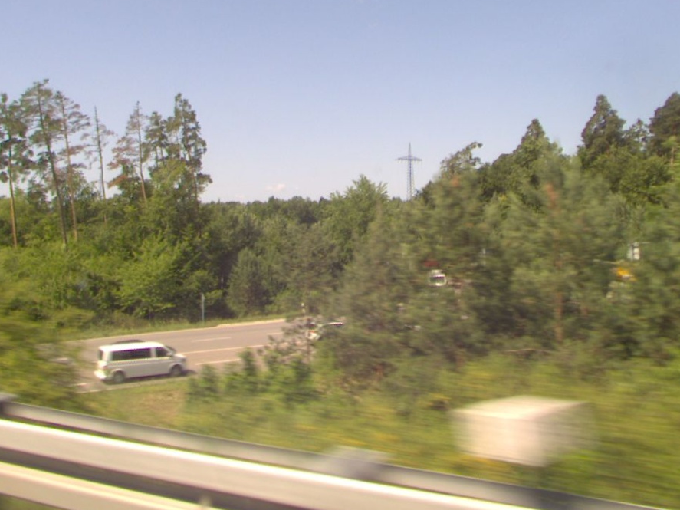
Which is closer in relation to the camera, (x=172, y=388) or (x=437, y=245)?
(x=437, y=245)

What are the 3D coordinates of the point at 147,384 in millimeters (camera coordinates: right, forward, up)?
(-10742, 41738, -6921)

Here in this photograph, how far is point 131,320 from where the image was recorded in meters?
68.3

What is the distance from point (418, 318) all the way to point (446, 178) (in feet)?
14.6

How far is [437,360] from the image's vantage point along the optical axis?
22490 millimetres

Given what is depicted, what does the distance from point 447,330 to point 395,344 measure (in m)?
2.63

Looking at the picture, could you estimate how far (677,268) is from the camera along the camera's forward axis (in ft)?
73.9

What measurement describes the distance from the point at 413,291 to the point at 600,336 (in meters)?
5.74

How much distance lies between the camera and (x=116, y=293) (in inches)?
2741

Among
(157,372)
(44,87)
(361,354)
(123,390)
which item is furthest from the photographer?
(44,87)

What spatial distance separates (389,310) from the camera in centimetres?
2352

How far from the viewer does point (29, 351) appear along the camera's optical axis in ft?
32.4

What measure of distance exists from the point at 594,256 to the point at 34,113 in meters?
67.9

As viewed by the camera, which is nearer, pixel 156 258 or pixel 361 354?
pixel 361 354

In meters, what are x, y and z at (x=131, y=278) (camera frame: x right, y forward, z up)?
(-21.90, 78.08, -2.29)

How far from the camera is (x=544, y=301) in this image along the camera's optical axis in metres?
23.6

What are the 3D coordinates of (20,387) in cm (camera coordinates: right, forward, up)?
(-381, 888, -152)

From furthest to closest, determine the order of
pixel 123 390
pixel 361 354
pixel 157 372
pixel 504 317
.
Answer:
pixel 157 372 > pixel 123 390 > pixel 361 354 > pixel 504 317

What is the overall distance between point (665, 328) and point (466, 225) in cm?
681

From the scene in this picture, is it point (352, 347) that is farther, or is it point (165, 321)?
point (165, 321)

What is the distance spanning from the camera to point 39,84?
76235 millimetres

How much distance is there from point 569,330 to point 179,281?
57464mm

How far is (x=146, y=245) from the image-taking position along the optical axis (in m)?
71.9
